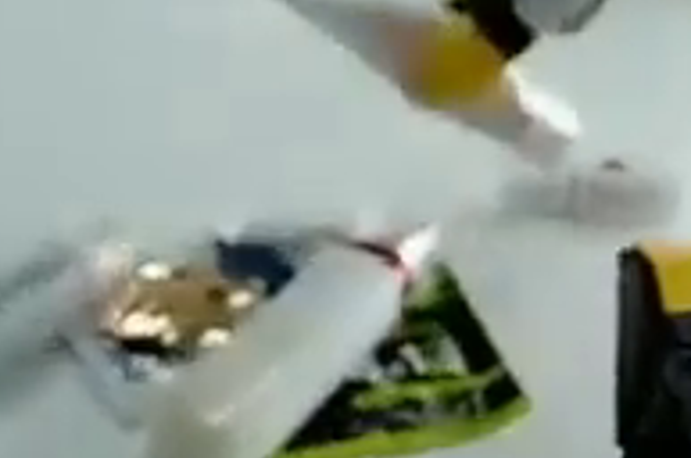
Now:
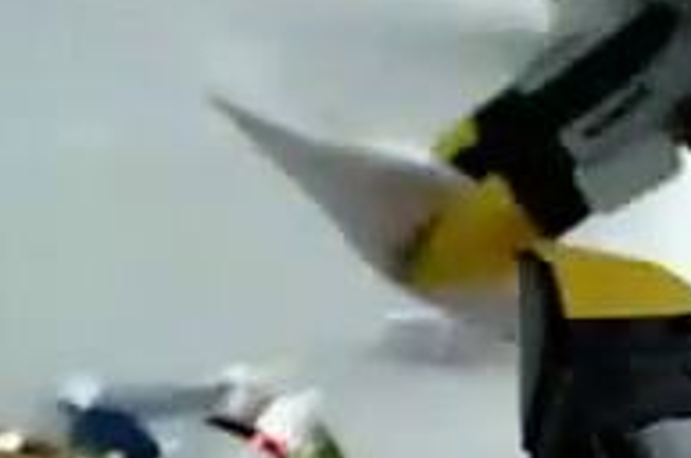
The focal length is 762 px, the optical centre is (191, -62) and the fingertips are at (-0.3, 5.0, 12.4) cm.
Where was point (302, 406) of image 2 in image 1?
[425, 243]
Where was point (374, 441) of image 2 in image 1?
[488, 277]
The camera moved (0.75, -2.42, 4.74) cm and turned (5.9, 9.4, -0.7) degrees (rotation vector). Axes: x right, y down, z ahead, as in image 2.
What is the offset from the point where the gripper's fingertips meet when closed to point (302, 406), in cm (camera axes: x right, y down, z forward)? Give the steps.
Match in image 1: (425, 243)
Lens distortion: too large to triangulate
Depth by eye ≈ 28.1 cm
Right of the camera ≈ 4.8 cm
Down from the camera ≈ 20.1 cm
From the fingertips = (right, down, depth) − fingertips = (4.8, 20.1, 28.1) − (-0.3, 5.0, 12.4) = (5.1, 15.1, 15.7) cm
If I closed now, would that point be between the fingertips? no
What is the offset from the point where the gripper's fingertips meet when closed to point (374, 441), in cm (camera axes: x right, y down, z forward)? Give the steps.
Match in image 1: (488, 277)
Lens distortion: too large to triangulate
Depth by eye ≈ 28.8 cm
Right of the camera ≈ 8.4 cm
Down from the camera ≈ 23.2 cm
From the fingertips = (right, down, depth) − fingertips = (8.4, 23.2, 28.8) − (-0.3, 5.0, 12.4) = (8.7, 18.2, 16.4) cm
If I closed now, would that point be between the fingertips? no
